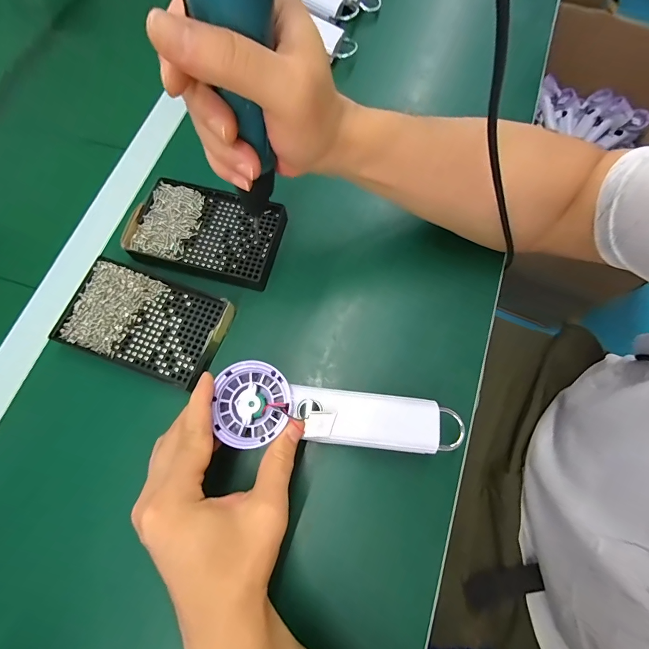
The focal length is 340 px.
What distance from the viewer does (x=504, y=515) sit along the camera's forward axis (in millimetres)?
391

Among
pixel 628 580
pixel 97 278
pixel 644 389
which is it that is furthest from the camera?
pixel 97 278

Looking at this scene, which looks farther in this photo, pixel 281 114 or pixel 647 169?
pixel 647 169

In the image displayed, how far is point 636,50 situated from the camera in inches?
36.15

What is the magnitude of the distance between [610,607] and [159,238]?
493 mm

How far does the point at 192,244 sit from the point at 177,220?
3.0 centimetres

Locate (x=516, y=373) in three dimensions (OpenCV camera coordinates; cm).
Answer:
(25.0, 6.4, 44.7)

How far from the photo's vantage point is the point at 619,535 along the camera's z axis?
0.874ft

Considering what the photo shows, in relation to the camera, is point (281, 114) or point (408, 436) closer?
point (281, 114)

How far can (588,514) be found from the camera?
0.295 m

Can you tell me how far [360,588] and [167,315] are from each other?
0.283 metres

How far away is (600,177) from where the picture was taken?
27.1 centimetres

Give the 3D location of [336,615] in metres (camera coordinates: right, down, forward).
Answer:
(0.009, 0.215, 0.255)

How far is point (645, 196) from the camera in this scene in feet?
0.770

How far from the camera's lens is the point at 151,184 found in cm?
35.3

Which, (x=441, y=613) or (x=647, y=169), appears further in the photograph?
(x=441, y=613)

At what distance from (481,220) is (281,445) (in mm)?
248

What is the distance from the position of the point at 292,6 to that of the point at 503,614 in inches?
22.08

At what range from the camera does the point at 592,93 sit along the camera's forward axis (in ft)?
3.506

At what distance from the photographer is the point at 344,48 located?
0.434 meters

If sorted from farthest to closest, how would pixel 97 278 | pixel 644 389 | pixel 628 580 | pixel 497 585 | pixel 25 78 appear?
pixel 25 78, pixel 497 585, pixel 97 278, pixel 644 389, pixel 628 580

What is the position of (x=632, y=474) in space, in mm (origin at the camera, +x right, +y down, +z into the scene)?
(242, 118, 269)

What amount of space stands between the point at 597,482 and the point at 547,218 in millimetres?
231
